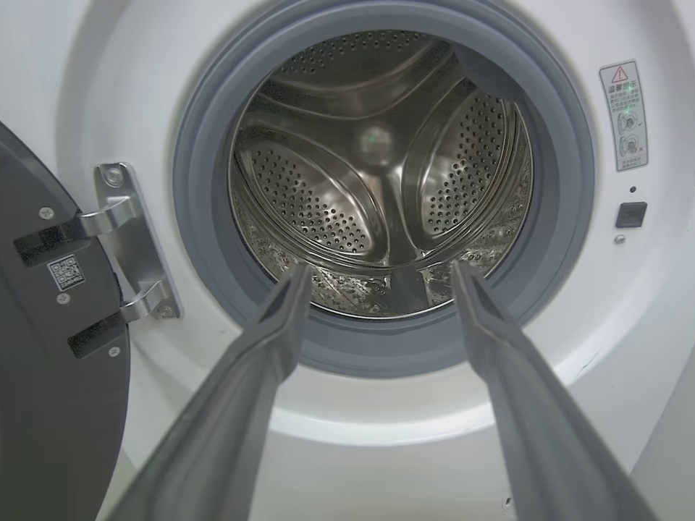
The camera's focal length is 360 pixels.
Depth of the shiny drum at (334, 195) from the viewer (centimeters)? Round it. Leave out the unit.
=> 69
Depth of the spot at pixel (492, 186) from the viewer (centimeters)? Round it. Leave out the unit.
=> 65
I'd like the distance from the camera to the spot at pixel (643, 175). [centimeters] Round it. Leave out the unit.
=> 26
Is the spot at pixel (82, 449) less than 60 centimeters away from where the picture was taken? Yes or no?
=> yes
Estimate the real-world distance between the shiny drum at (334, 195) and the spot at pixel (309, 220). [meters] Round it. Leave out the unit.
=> 0.07
